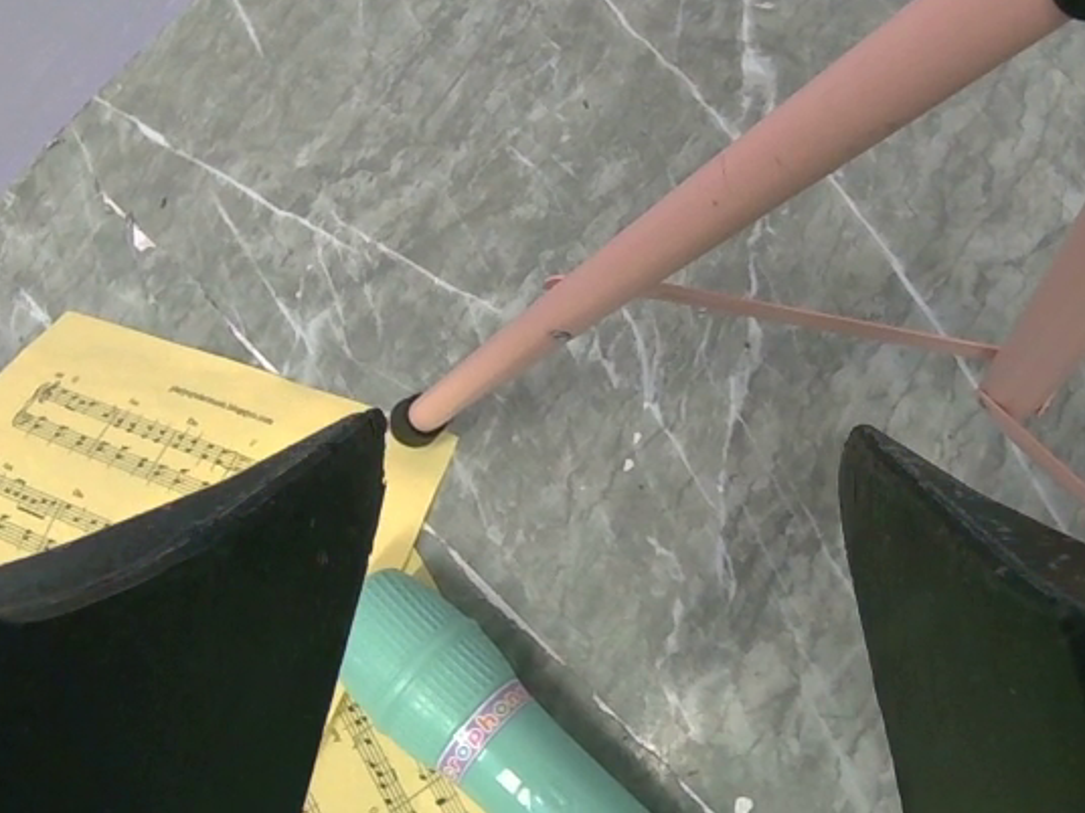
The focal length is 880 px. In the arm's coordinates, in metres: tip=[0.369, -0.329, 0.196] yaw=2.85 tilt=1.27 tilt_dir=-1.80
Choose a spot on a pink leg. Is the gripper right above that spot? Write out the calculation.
Pink leg: at (984, 11)
Going straight down, the gripper lands at: (726, 564)
Offset right in the picture ≈ 0.058 m
Offset up in the picture ≈ 0.035 m
Picture right, in the arm's axes = (cos(yaw), sin(yaw)) = (cos(2.85), sin(2.85)) = (-0.958, 0.287)
Picture up, in the arm's axes = (-sin(yaw), cos(yaw)) = (-0.287, -0.958)
Move = offset right · picture right + offset up · picture up = 0.058 · (-0.958, 0.287) + 0.035 · (-0.287, -0.958) = (-0.066, -0.017) m
New position = tip + move = (0.369, -0.329) + (-0.066, -0.017) = (0.303, -0.346) m
Distance to move = √((-0.066)² + (-0.017)²) = 0.068 m
Lined up (within 0.02 m)? 0.068 ≥ 0.02, so no
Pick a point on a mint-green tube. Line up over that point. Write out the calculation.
Mint-green tube: at (436, 688)
Going straight down, the gripper lands at: (726, 564)
Offset right in the picture ≈ -0.090 m
Offset up in the picture ≈ -0.043 m
Picture right, in the arm's axes = (cos(yaw), sin(yaw)) = (cos(2.85), sin(2.85)) = (-0.958, 0.287)
Picture up, in the arm's axes = (-sin(yaw), cos(yaw)) = (-0.287, -0.958)
Move = offset right · picture right + offset up · picture up = -0.090 · (-0.958, 0.287) + (-0.043) · (-0.287, -0.958) = (0.099, 0.015) m
New position = tip + move = (0.369, -0.329) + (0.099, 0.015) = (0.468, -0.314) m
Distance to move = √(0.099² + 0.015²) = 0.100 m
Lined up before the move (within 0.02 m)? 0.100 ≥ 0.02, so no
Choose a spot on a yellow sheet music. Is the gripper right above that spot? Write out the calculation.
Yellow sheet music: at (120, 419)
Going straight down, the gripper lands at: (726, 564)
Offset right in the picture ≈ -0.251 m
Offset up in the picture ≈ 0.059 m
Picture right, in the arm's axes = (cos(yaw), sin(yaw)) = (cos(2.85), sin(2.85)) = (-0.958, 0.287)
Picture up, in the arm's axes = (-sin(yaw), cos(yaw)) = (-0.287, -0.958)
Move = offset right · picture right + offset up · picture up = -0.251 · (-0.958, 0.287) + 0.059 · (-0.287, -0.958) = (0.224, -0.129) m
New position = tip + move = (0.369, -0.329) + (0.224, -0.129) = (0.593, -0.458) m
Distance to move = √(0.224² + (-0.129)²) = 0.258 m
Lined up (within 0.02 m)? 0.258 ≥ 0.02, so no
